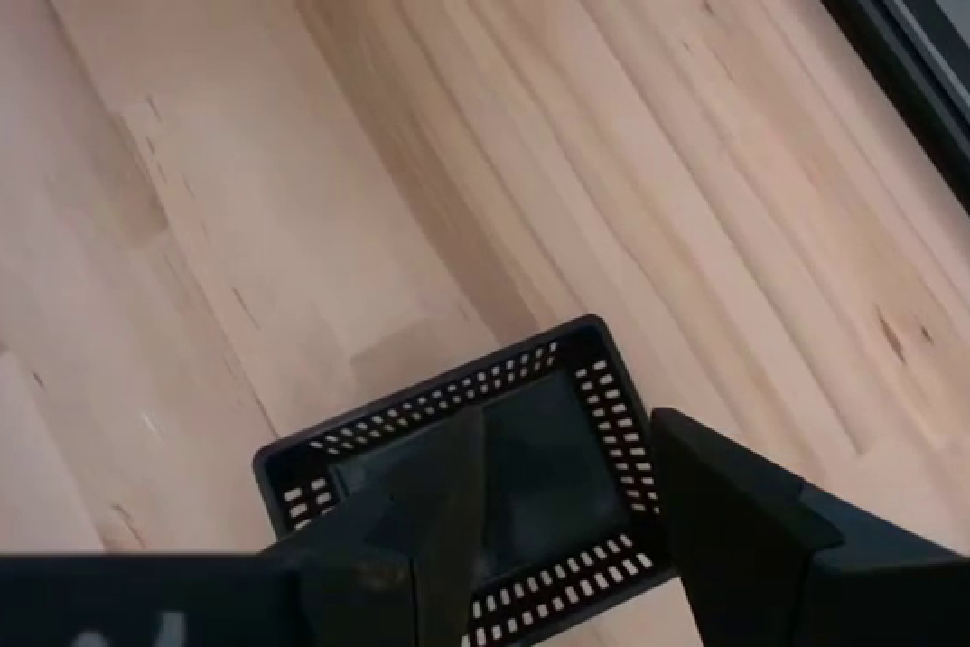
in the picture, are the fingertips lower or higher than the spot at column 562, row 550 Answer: higher
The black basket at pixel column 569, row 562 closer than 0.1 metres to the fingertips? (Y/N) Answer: N
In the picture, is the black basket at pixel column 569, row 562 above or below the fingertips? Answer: below
